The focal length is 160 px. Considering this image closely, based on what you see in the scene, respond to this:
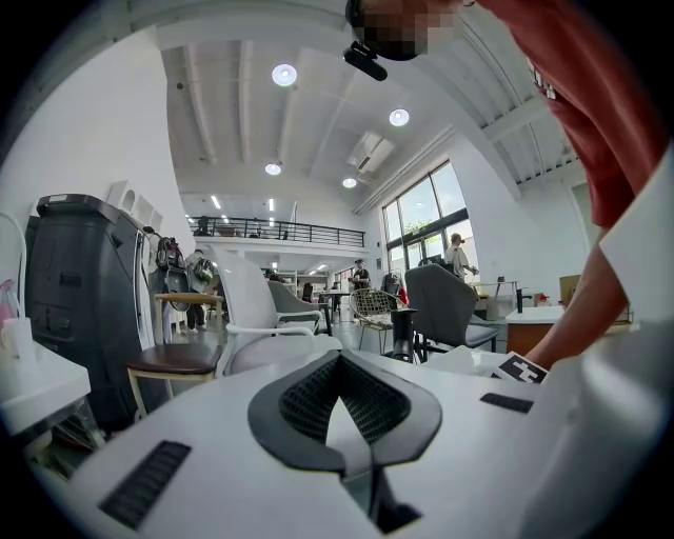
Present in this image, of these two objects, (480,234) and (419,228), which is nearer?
(480,234)

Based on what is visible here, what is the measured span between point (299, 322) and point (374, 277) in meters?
5.792

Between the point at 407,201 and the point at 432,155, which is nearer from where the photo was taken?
the point at 432,155

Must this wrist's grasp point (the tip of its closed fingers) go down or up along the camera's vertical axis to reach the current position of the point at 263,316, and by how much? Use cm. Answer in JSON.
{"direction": "down", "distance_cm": 16.4}

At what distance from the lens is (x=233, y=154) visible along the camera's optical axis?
4.728 meters

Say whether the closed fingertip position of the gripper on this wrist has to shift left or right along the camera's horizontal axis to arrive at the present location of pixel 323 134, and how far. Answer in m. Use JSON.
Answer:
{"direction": "left", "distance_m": 0.398}

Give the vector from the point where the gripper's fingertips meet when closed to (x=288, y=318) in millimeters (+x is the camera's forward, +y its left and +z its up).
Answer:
(832, 302, -237)

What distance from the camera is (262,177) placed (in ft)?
18.052

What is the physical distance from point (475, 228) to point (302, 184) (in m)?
6.166

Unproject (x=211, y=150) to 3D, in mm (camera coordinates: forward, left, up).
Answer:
(4085, 4582, 4501)

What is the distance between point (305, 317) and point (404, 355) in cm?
81.1

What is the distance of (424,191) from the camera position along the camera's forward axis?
4429mm

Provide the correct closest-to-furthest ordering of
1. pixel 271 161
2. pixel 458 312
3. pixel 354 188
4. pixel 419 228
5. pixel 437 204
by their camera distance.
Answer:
pixel 458 312 < pixel 437 204 < pixel 419 228 < pixel 271 161 < pixel 354 188

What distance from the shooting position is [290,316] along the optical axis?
937mm

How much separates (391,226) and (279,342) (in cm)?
632.1

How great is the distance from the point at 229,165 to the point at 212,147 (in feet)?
3.257

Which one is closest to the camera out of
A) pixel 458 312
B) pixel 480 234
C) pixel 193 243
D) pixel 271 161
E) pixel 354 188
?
pixel 458 312

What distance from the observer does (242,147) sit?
4.435m

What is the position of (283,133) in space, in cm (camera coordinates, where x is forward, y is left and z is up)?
(411.6, 170.2, 457.9)

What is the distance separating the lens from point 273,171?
457.3cm

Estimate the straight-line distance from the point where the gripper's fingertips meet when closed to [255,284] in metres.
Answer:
0.773

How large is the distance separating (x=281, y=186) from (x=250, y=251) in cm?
288.5

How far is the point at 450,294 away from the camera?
62.1 centimetres

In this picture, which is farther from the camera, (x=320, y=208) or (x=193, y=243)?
(x=320, y=208)

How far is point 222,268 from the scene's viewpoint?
1.655 ft

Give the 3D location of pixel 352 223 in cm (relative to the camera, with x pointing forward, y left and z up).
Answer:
(691.4, -74.8, 215.6)

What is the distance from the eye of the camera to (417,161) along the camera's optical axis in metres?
3.949
